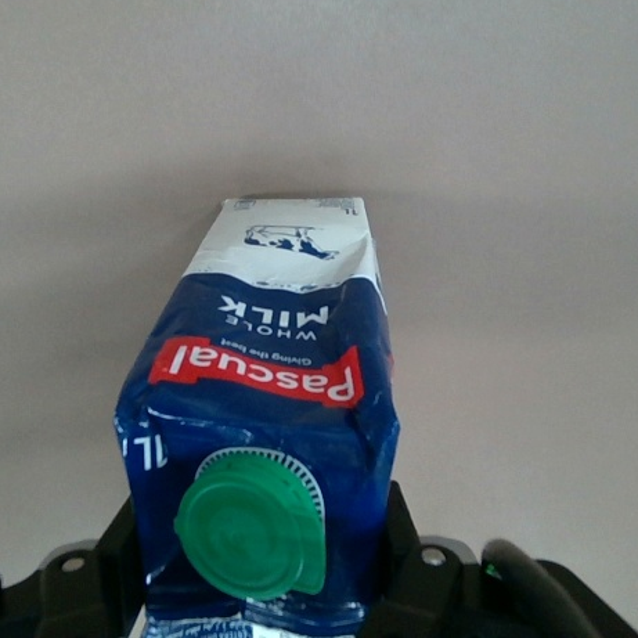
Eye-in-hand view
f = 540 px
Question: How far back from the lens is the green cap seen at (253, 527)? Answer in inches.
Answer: Approx. 4.4 inches

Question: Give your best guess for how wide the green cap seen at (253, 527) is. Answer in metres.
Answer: Approx. 0.031 metres

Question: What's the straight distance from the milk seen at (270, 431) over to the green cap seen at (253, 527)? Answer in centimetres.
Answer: Approx. 2.1 centimetres

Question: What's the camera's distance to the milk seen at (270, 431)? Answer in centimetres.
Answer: Approx. 11.0 centimetres

